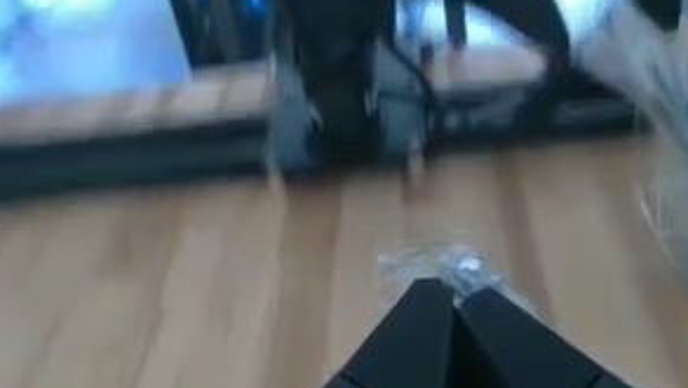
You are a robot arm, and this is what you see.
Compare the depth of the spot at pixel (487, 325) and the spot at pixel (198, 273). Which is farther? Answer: spot at pixel (198, 273)
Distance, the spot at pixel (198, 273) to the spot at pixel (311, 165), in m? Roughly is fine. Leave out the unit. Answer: 0.12
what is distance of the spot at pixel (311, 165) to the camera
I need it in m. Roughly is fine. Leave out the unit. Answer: 0.58
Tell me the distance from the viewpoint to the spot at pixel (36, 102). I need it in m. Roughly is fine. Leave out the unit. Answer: 0.79
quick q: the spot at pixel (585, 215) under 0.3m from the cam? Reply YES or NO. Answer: NO
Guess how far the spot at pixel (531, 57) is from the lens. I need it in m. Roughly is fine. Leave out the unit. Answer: 0.69
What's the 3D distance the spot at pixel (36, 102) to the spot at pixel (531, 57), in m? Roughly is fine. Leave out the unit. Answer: 0.50
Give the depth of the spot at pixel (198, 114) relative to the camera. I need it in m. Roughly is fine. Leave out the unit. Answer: 0.70
